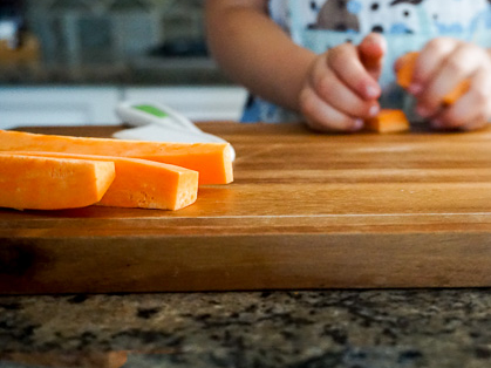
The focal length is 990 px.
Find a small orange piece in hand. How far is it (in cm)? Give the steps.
Location: (408, 79)
Endpoints: (400, 66), (462, 95)
Apparent size = sqrt((462 - 400)^2 + (95 - 66)^2) = 68 px
True size: about 4.7 cm
Distance from the camera = focal length * true size / apparent size = 990 * 4.7 / 68 = 68.4 cm
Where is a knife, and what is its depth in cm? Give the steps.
Location: (161, 124)
Endpoints: (116, 113), (233, 148)
Apparent size = sqrt((233 - 116)^2 + (148 - 113)^2) = 122 px
True size: about 8.2 cm
Distance from the camera = focal length * true size / apparent size = 990 * 8.2 / 122 = 66.5 cm
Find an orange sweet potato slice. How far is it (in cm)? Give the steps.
Location: (141, 182)
Endpoints: (0, 151), (197, 196)
Apparent size = sqrt((197 - 0)^2 + (196 - 151)^2) = 202 px
True size: about 9.8 cm
Distance from the camera = focal length * true size / apparent size = 990 * 9.8 / 202 = 48.0 cm
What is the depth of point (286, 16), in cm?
81.7
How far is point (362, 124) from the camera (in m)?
0.690
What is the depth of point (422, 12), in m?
0.779
